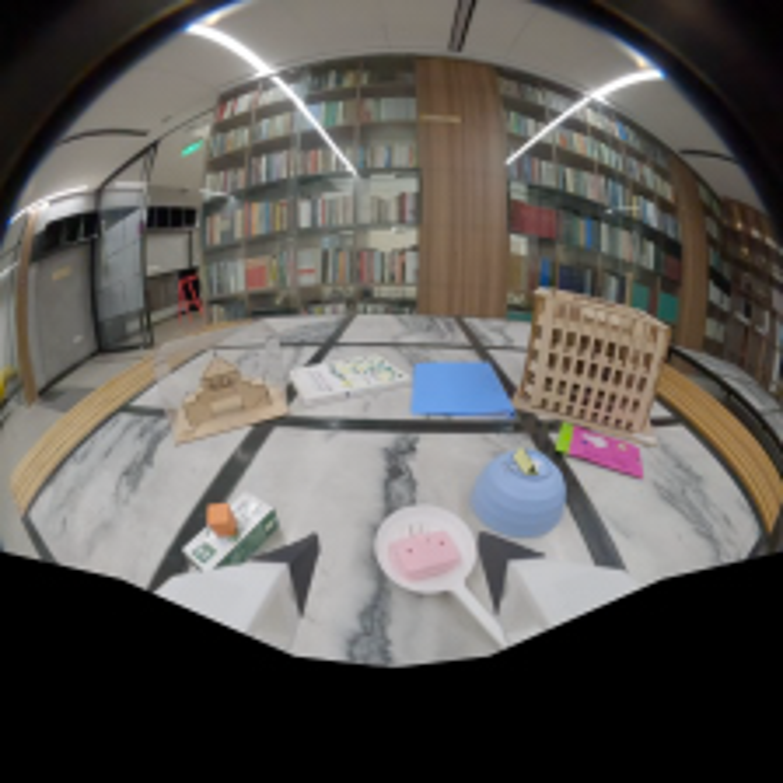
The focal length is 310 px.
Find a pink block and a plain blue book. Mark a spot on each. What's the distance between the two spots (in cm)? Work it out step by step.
Pink block: pixel (421, 557), depth ≈ 29.2 cm
Plain blue book: pixel (463, 389), depth ≈ 76.4 cm
Offset across the image ≈ 23.8 cm
Depth offset = 76.4 − 29.2 = 47.2 cm
Distance = √(offset across the image² + depth offset²) = √(23.8² + 47.2²) = 52.9 cm
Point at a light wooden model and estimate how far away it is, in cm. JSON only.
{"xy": [228, 400], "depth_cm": 63.2}
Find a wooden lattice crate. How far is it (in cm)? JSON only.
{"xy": [595, 361], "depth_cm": 55.3}
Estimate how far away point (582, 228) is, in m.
1.928
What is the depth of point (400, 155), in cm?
185.2
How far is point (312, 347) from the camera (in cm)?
113.0
